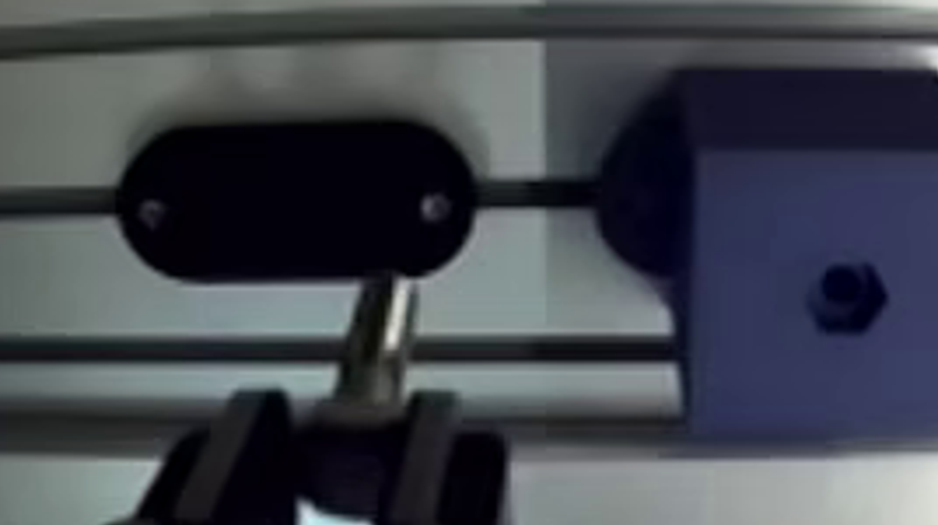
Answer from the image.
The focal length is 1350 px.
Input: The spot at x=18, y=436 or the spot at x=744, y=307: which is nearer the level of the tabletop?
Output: The spot at x=18, y=436
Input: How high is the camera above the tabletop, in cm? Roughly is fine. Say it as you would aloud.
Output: Thirty-six centimetres
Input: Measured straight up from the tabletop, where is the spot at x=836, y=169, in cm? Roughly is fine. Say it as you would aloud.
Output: Seven centimetres
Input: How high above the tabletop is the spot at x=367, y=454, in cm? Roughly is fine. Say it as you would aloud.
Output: Twenty-one centimetres
